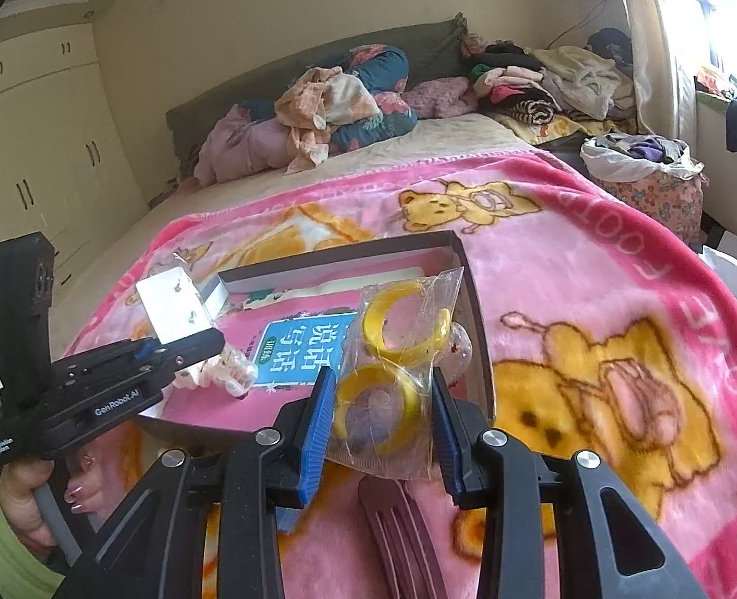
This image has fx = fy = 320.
Question: If I'm looking through this camera, how far away is the blue booklet @ (300, 346)?
Answer: Roughly 28.9 centimetres.

Question: What's the depth to the point at (420, 313)?
Answer: Approximately 12.7 centimetres.

Question: Need the farther of the point at (321, 27) and the pink blanket @ (618, 278) from the camera.
Answer: The more distant is the point at (321, 27).

Question: how about the point at (430, 491), is it farther than 8 centimetres from the camera
Answer: Yes.

Question: What's the distance from my viewpoint to the point at (202, 184)?
Answer: Roughly 147.6 centimetres from the viewpoint.

Question: Determine whether the point at (248, 133) is positioned at a distance of less than 50 centimetres from the camera.
Answer: No.

